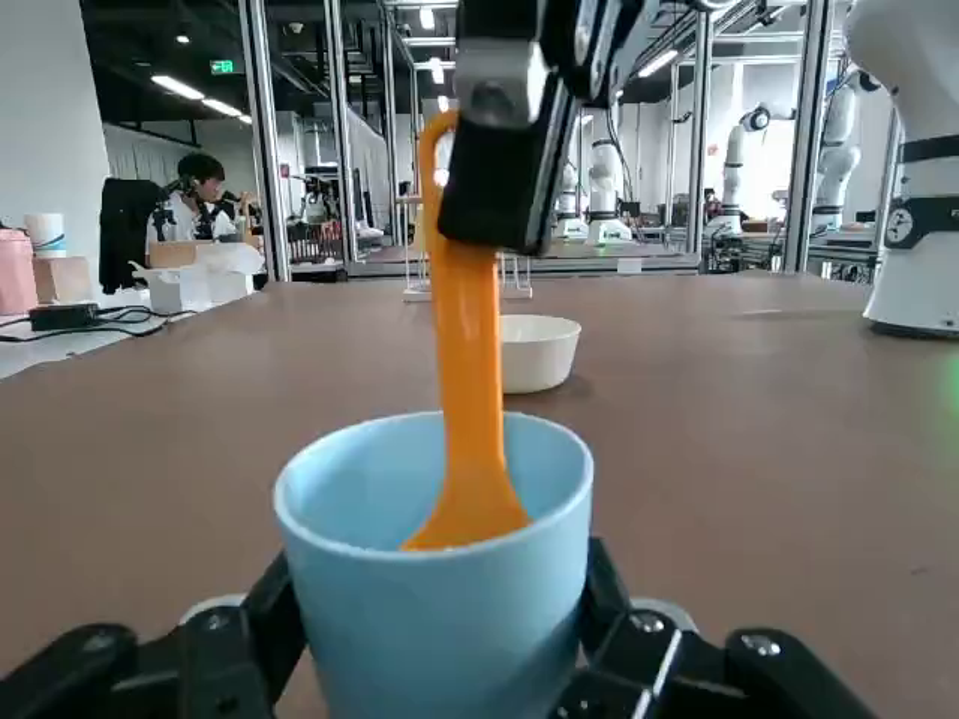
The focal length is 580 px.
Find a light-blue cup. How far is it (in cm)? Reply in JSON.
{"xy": [454, 632], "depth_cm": 10.3}
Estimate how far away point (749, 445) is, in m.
0.35
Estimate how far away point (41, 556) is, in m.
0.26
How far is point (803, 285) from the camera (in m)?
1.06
